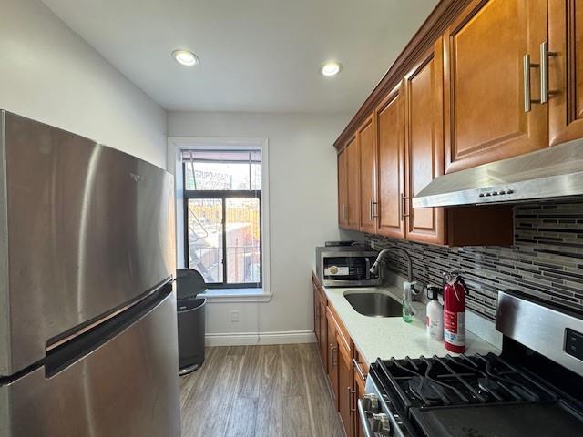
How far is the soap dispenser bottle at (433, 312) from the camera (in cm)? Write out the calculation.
Endpoints: (433, 284), (434, 340)
Physical size ≈ 26.9 cm
Size in the image = sqrt((434 - 433)^2 + (340 - 284)^2) = 56 px
Focal length ≈ 250 px
Depth = focal length * physical size / size in the image = 250 * 26.9 / 56 = 120.1 cm
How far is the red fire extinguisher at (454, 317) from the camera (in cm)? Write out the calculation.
Endpoints: (454, 272), (454, 353)
Physical size ≈ 34.5 cm
Size in the image = 353 - 272 = 81 px
Depth = focal length * physical size / size in the image = 250 * 34.5 / 81 = 106.5 cm
